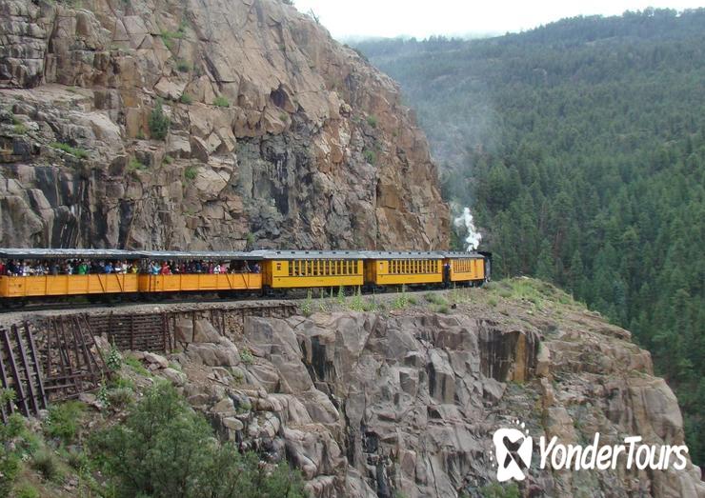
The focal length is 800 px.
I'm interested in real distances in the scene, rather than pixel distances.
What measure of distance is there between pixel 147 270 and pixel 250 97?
20979 mm

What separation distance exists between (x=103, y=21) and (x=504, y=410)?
97.8 feet

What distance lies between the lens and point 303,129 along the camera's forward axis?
54.1 m

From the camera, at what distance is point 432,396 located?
3688 centimetres

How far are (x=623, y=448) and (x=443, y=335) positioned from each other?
11.8m

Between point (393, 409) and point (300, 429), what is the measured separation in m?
6.63

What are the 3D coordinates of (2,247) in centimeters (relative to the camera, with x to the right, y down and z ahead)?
(-1398, -8, 3206)

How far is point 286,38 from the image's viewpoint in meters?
57.1

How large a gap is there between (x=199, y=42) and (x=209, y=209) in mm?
11646

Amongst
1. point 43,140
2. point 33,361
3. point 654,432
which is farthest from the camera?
point 654,432

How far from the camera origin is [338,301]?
124ft

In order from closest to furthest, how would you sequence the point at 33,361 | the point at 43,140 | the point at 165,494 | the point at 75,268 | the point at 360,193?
1. the point at 165,494
2. the point at 33,361
3. the point at 75,268
4. the point at 43,140
5. the point at 360,193

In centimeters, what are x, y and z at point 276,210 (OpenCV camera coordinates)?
(-476, -240, 5047)

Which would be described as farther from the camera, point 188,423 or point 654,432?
point 654,432

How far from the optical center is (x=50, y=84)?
4034 centimetres

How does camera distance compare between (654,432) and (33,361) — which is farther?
(654,432)

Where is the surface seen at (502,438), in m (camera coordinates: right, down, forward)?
(7.00, 8.84, 37.44)

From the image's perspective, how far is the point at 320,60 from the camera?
202 ft

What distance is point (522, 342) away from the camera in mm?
42344

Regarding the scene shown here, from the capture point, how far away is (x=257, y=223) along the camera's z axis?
161 ft

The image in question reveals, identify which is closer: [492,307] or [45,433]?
[45,433]

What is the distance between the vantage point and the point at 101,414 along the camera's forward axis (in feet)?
76.9

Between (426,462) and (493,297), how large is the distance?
61.1ft
